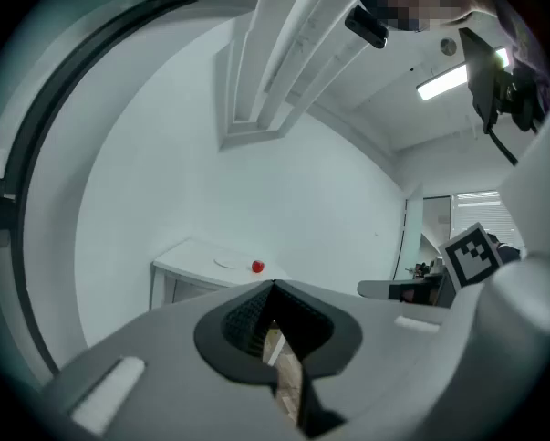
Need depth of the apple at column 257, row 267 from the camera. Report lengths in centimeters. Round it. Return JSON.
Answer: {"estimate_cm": 86}
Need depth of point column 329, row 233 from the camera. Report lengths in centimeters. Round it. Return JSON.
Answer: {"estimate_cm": 149}
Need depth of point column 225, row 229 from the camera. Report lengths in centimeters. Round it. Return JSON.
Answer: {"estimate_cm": 113}
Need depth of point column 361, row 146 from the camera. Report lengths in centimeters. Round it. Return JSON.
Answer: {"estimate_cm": 201}
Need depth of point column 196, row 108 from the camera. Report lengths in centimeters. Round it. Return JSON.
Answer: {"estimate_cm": 43}
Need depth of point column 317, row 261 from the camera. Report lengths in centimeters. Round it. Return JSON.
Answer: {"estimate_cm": 143}
